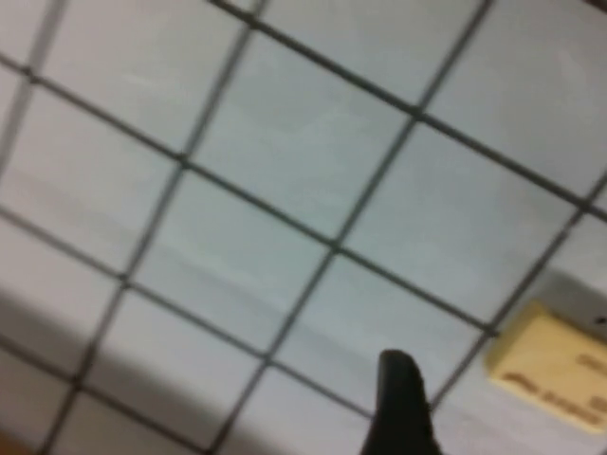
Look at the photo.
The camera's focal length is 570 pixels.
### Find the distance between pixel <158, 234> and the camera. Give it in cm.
About 17.9 centimetres.

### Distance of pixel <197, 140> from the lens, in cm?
About 17.0 centimetres.

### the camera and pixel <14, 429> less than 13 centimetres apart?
No.

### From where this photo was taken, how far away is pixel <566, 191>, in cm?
About 15.6 centimetres.

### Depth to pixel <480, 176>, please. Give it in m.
About 0.159 metres.

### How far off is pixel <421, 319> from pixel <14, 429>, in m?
About 0.152 metres.

